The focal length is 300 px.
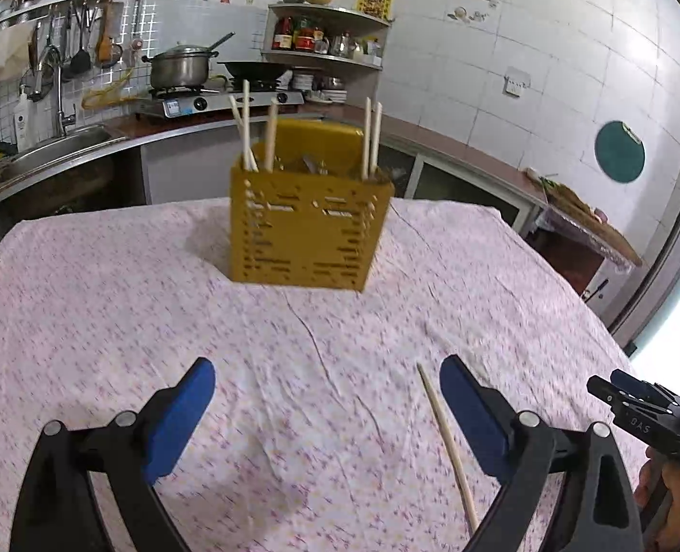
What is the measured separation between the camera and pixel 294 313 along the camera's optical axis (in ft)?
0.971

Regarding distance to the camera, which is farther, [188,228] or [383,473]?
[188,228]

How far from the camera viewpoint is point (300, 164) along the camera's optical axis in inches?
12.34

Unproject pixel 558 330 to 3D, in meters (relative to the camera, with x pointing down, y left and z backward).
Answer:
(0.083, -0.337, -0.358)

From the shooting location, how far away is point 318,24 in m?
1.328

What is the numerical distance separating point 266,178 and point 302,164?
0.264 feet

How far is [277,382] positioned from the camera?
233mm

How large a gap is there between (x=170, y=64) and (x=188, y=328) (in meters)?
1.070

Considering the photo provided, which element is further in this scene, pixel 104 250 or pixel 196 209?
pixel 196 209

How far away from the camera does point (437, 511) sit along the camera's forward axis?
163 mm

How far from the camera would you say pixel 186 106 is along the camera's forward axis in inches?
31.45

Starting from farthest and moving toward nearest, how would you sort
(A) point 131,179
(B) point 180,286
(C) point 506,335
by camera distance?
(A) point 131,179
(C) point 506,335
(B) point 180,286

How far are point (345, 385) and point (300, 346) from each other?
0.185 ft

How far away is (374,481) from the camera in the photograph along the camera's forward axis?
18.1 centimetres

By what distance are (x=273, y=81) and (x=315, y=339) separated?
4.437 ft

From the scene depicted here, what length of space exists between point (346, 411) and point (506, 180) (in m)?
1.145

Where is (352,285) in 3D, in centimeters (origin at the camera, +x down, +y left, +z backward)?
(1.0, -1.5, -33.9)

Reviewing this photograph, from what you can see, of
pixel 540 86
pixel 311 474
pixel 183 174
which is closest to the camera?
pixel 311 474

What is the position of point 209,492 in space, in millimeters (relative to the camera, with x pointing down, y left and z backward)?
(150, 87, -148)

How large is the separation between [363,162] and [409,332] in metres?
0.192

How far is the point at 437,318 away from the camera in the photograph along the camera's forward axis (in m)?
0.333

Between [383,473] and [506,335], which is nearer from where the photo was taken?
[383,473]

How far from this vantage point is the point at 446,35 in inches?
47.74
